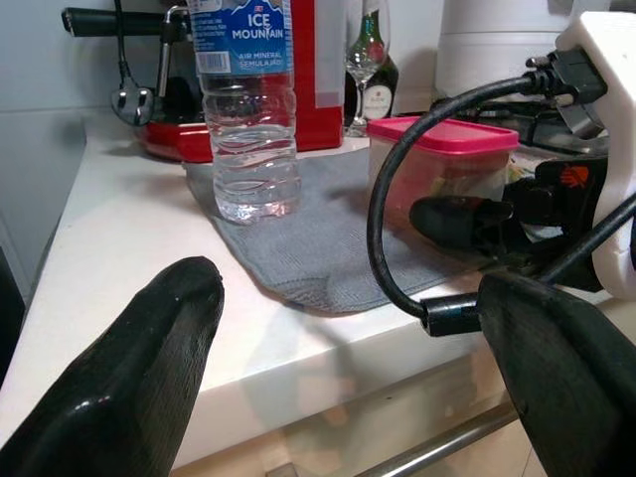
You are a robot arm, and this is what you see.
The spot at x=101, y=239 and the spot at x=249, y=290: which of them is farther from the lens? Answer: spot at x=101, y=239
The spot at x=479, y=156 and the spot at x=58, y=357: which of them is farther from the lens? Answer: spot at x=479, y=156
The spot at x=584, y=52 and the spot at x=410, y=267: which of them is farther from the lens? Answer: spot at x=410, y=267
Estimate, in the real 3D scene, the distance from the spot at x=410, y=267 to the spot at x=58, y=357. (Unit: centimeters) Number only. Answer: 16.4
